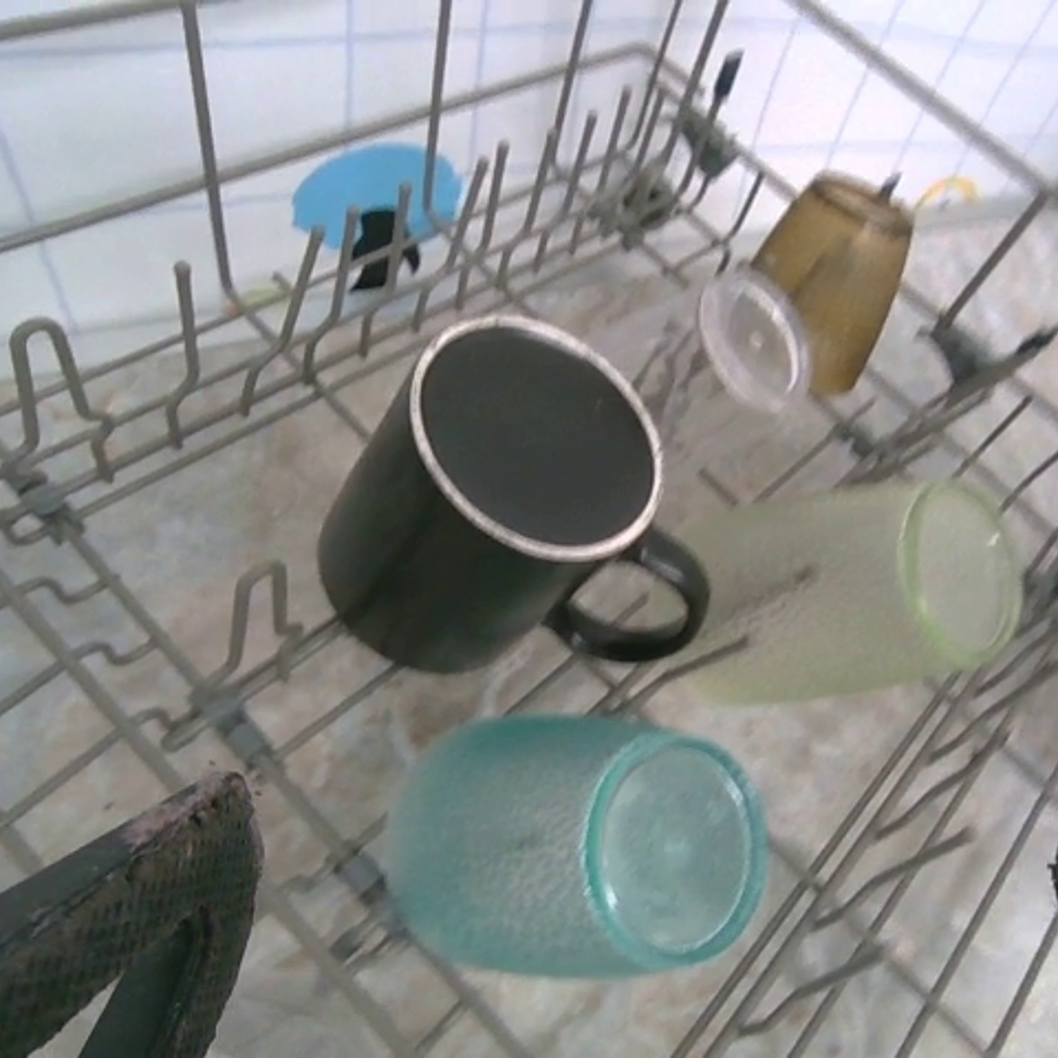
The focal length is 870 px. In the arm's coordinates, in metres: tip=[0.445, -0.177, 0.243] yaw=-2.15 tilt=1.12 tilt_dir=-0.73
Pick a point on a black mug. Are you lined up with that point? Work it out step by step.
Black mug: pixel (508, 472)
Spot straight below the gripper: (442, 1035)
Error right in the picture ≈ -0.012 m (measured parallel to the ground, though from here the point appears right of the landing spot)
Error up in the picture ≈ 0.121 m
Picture right, in the arm's axes = (cos(yaw), sin(yaw)) = (cos(-2.15), sin(-2.15)) = (-0.547, -0.837)
Picture up, in the arm's axes = (-sin(yaw), cos(yaw)) = (0.837, -0.547)
Move = error right × picture right + error up × picture up = -0.012 × (-0.547, -0.837) + 0.121 × (0.837, -0.547) = (0.108, -0.056) m
Target = tip + move = (0.445, -0.177) + (0.108, -0.056) = (0.553, -0.233) m
Distance to move = √(0.108² + (-0.056)²) = 0.122 m
Lined up (within 0.02 m)? 0.122 ≥ 0.02, so no
